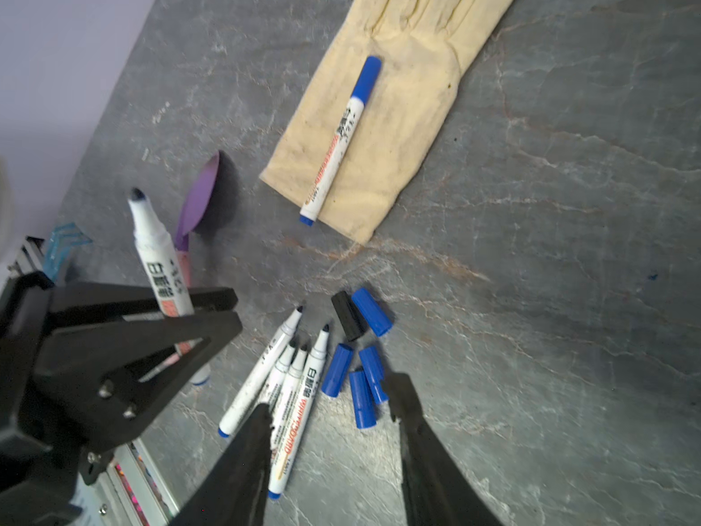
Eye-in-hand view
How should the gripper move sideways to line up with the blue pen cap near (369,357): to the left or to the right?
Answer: Right
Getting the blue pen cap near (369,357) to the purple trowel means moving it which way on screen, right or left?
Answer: Left
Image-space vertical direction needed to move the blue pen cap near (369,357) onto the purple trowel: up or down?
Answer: Up
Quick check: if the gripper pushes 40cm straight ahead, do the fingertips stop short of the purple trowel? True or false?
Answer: False
